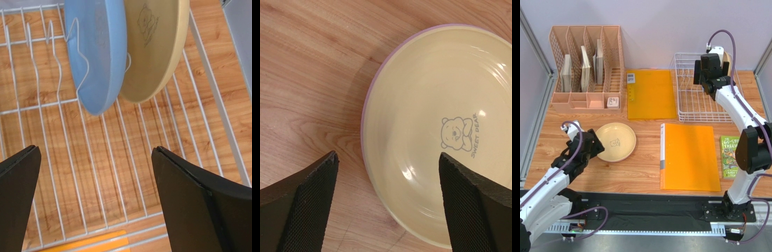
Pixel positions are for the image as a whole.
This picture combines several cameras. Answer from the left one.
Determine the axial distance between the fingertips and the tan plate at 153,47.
The along-axis distance from the fingertips to the tan plate at 153,47 works out to 15.9cm.
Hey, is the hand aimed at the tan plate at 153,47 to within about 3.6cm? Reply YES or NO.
NO.
